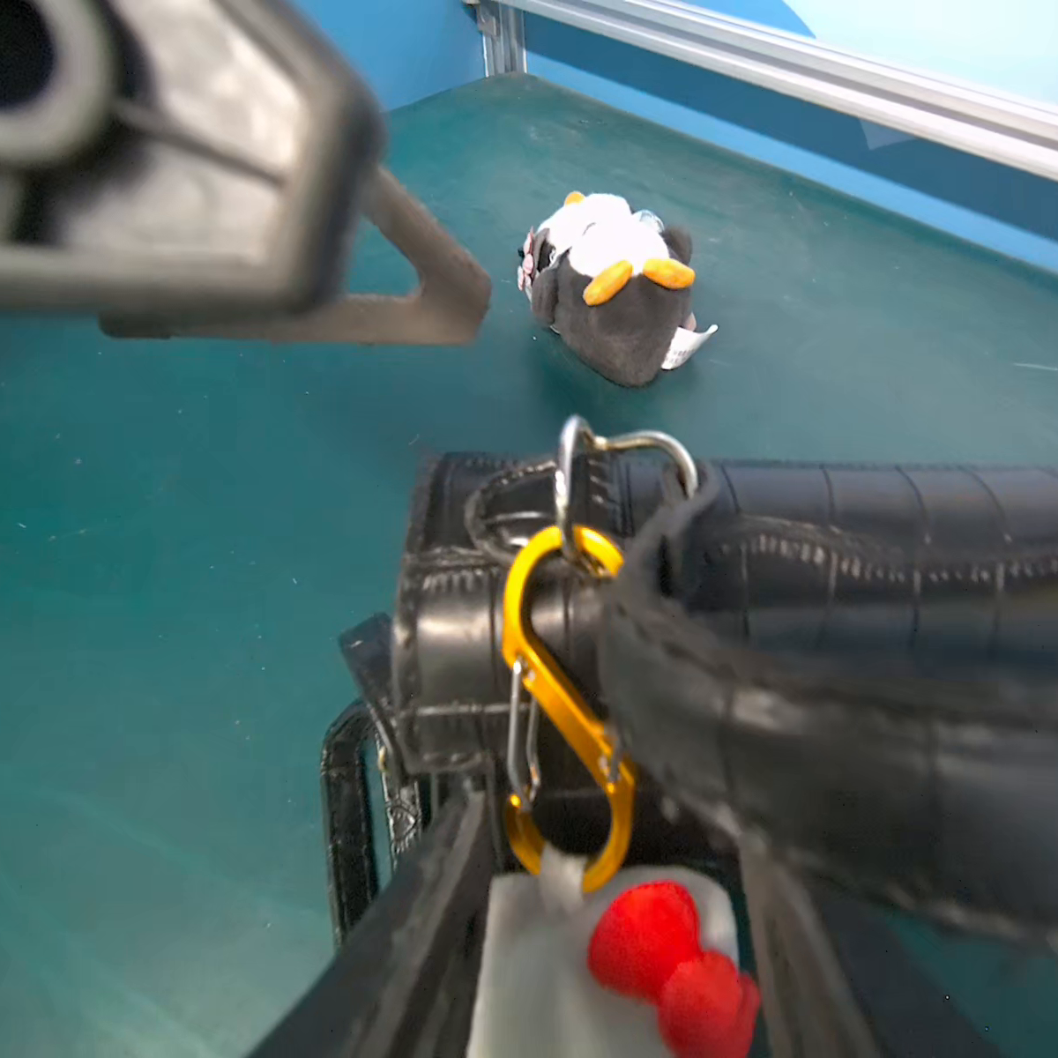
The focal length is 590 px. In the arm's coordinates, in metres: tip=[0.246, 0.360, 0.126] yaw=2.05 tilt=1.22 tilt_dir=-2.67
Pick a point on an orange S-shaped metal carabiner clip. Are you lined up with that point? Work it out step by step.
Orange S-shaped metal carabiner clip: at (518, 637)
Spot straight below the gripper: (601, 880)
Error right in the picture ≈ -0.017 m
Error up in the picture ≈ 0.027 m
Picture right, in the arm's axes = (cos(yaw), sin(yaw)) = (cos(2.05), sin(2.05)) = (-0.461, 0.887)
Picture up, in the arm's axes = (-sin(yaw), cos(yaw)) = (-0.887, -0.461)
Move = error right × picture right + error up × picture up = -0.017 × (-0.461, 0.887) + 0.027 × (-0.887, -0.461) = (-0.016, -0.028) m
Target = tip + move = (0.246, 0.360) + (-0.016, -0.028) = (0.230, 0.332) m
Length of the move = √((-0.016)² + (-0.028)²) = 0.032 m
Lined up (within 0.02 m)? 0.032 ≥ 0.02, so no
